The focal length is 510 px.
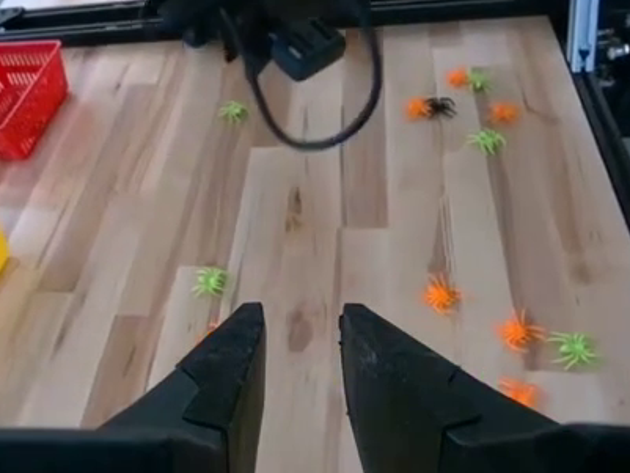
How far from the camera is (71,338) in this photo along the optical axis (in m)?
0.393

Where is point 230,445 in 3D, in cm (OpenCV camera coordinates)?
(-1.0, 2.5, 5.9)

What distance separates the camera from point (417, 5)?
0.618 metres

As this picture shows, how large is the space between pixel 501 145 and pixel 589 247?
12.5 cm

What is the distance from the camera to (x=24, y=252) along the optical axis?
0.451 metres

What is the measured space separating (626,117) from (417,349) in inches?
29.54

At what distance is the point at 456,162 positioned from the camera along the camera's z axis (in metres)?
0.481

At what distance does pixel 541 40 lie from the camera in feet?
1.914

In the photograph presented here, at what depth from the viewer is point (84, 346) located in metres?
0.389

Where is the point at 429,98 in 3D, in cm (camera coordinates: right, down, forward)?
(11.5, -14.1, 53.7)

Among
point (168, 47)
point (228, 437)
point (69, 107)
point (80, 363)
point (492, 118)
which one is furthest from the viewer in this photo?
point (168, 47)

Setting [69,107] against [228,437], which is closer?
[228,437]

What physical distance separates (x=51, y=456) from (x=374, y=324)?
0.222ft

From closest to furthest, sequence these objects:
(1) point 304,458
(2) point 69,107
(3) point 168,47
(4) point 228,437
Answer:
(4) point 228,437, (1) point 304,458, (2) point 69,107, (3) point 168,47

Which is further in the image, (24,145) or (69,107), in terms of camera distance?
(69,107)

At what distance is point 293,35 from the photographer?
1.275 ft

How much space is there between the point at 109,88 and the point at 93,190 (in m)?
0.170

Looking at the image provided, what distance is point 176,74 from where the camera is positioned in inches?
23.67

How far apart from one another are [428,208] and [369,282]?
9.0cm

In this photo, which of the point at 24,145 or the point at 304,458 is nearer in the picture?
the point at 304,458

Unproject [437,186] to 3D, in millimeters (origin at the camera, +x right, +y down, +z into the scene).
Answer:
(107, -44, 466)

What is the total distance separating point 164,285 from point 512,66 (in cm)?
42.3

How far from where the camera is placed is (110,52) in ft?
2.109
